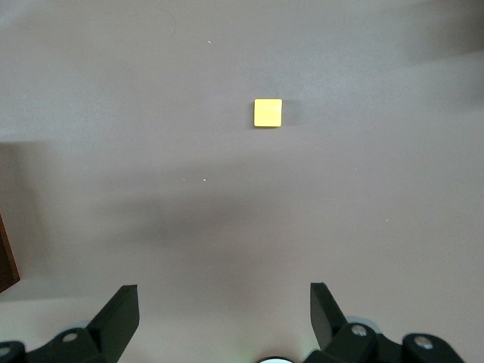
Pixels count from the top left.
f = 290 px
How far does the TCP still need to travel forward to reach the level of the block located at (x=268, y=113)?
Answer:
39.7cm
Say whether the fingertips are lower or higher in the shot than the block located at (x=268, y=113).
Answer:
Lower
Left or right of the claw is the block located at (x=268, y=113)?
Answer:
Right
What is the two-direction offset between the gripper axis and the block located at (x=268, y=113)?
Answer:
Right 5.9cm and up 14.4cm
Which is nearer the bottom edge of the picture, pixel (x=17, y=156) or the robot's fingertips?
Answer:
The robot's fingertips
